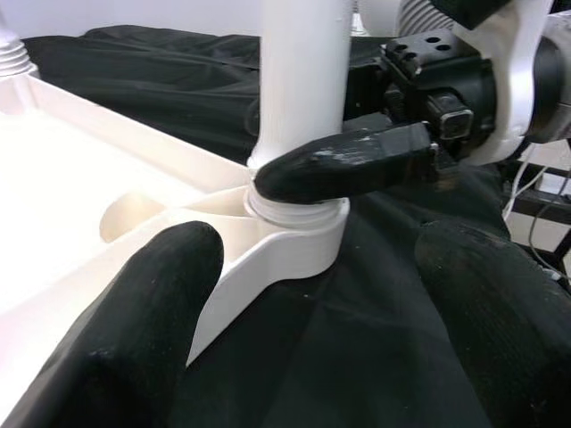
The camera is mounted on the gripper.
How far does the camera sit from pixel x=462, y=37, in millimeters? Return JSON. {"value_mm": 152}
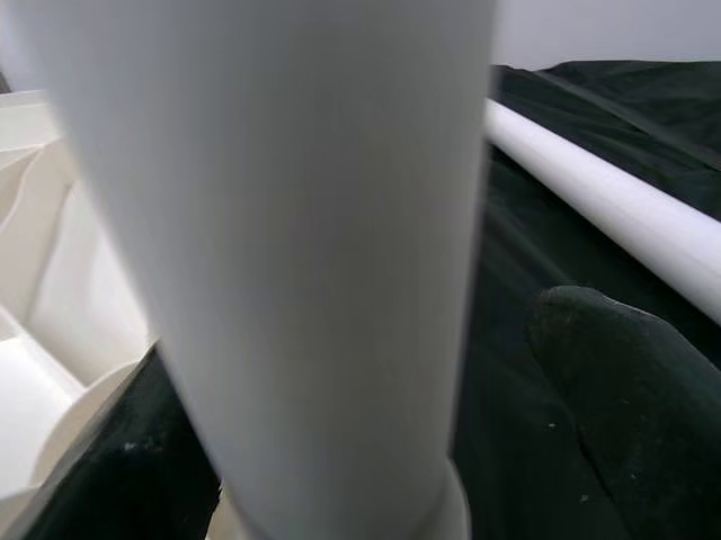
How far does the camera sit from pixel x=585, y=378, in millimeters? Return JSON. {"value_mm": 77}
